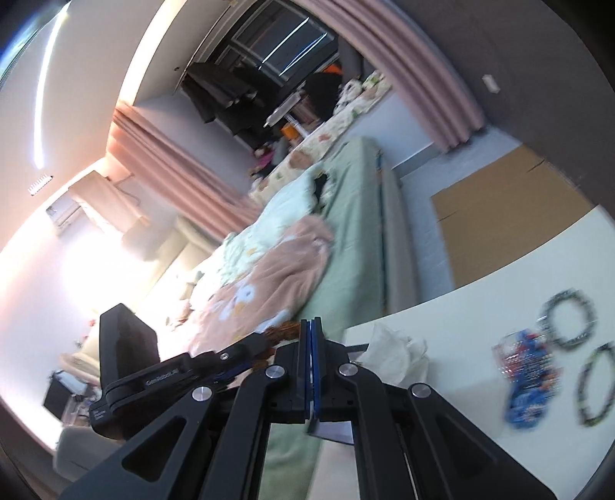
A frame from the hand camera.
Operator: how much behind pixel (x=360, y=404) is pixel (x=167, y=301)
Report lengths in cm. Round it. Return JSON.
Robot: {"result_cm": 157}
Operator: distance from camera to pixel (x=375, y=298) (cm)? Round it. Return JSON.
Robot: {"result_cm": 51}
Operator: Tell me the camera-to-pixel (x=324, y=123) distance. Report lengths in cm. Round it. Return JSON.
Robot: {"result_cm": 154}
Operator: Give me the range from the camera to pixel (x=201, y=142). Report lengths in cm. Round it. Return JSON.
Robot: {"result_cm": 204}
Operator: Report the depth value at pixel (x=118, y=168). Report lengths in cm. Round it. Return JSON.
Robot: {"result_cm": 198}
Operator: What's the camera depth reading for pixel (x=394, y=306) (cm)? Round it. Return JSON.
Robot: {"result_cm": 57}
